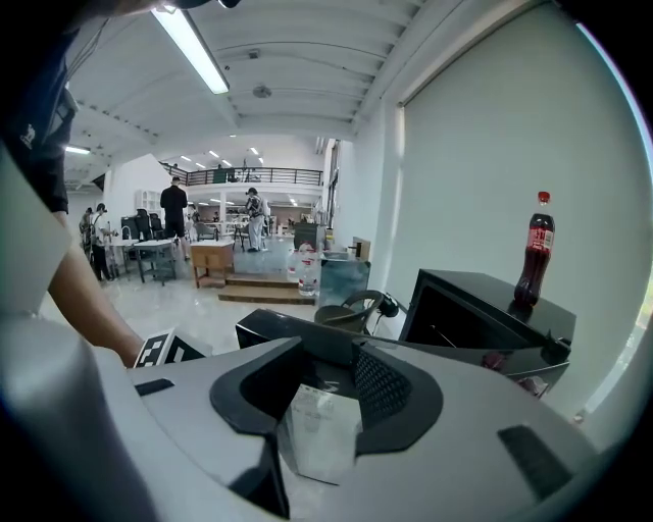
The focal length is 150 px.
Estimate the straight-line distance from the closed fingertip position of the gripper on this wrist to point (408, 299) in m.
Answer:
1.361

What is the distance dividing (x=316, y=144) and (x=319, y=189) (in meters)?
1.747

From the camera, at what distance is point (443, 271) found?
0.392 metres

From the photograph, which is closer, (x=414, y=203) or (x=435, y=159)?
(x=435, y=159)

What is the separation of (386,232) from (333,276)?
69.6 cm

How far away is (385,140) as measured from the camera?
4.050ft

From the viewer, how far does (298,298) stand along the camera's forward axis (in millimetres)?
2071

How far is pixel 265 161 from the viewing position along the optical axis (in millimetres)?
4767

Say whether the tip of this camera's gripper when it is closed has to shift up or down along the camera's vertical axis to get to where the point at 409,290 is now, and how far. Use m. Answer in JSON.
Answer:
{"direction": "down", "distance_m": 0.171}

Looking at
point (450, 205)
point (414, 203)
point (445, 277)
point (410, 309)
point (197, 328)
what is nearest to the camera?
point (445, 277)

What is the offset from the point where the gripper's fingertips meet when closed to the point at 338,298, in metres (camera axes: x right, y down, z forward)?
(0.107, 0.302, 1.477)

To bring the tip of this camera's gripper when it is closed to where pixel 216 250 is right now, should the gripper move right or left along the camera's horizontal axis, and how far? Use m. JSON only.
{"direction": "left", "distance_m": 1.618}

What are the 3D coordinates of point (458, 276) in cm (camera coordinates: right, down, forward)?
(35.8, 3.5, 35.4)

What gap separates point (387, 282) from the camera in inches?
64.33

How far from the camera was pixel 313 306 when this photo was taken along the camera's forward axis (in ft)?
6.821

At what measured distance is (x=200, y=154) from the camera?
13.041 ft

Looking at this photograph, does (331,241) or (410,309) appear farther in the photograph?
(331,241)

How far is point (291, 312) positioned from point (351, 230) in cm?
145.4

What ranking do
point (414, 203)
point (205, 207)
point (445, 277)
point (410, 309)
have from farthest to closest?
point (205, 207) > point (414, 203) > point (410, 309) > point (445, 277)

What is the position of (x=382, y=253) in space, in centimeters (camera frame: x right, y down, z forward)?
(55.5, -11.1, 156.0)

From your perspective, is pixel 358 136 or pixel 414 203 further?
pixel 358 136

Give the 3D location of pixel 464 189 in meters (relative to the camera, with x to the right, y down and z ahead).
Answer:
(0.790, -0.436, 0.677)

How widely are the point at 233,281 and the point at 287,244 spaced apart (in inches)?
96.99

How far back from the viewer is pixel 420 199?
108.8cm

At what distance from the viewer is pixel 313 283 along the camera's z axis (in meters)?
2.159

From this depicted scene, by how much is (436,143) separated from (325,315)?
5.277 ft

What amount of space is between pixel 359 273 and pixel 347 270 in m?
0.137
